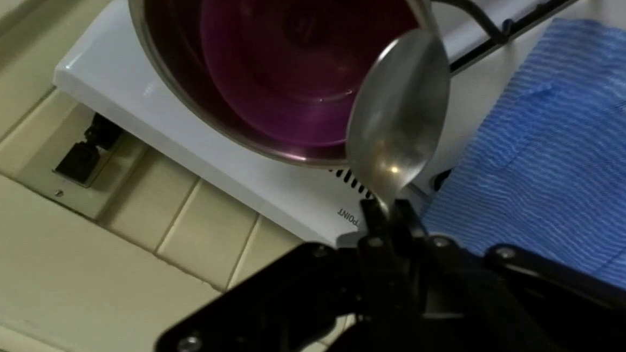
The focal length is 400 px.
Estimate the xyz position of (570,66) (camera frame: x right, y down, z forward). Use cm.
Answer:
(18.7, -7.9, 28.9)

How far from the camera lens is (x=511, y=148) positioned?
0.344m

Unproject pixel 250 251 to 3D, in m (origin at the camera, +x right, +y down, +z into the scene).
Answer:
(-0.071, 0.085, 0.442)

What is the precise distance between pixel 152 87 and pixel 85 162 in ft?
0.301

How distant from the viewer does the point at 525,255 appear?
0.389ft

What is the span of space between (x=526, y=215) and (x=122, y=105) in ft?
1.268

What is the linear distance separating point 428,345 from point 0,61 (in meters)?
0.441

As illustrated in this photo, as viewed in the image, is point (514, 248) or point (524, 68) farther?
point (524, 68)

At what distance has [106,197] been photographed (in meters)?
0.377

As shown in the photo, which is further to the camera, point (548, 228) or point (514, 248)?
point (548, 228)

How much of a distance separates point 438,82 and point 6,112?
0.379 metres

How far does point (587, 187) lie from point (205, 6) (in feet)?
1.063

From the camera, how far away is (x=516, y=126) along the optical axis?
333 mm

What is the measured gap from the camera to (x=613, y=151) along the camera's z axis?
0.302 meters

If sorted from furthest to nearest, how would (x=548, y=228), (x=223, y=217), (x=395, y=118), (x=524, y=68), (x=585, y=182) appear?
(x=223, y=217), (x=548, y=228), (x=585, y=182), (x=524, y=68), (x=395, y=118)

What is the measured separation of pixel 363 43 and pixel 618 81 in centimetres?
19.2

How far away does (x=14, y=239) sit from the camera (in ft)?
1.088

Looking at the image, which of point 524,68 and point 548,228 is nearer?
point 524,68

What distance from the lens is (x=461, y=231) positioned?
420 millimetres

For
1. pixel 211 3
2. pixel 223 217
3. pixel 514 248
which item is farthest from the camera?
pixel 223 217

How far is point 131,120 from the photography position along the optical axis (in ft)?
1.192

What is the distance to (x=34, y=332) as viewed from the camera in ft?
1.051

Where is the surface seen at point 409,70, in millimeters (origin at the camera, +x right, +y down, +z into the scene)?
(35, -38, 145)
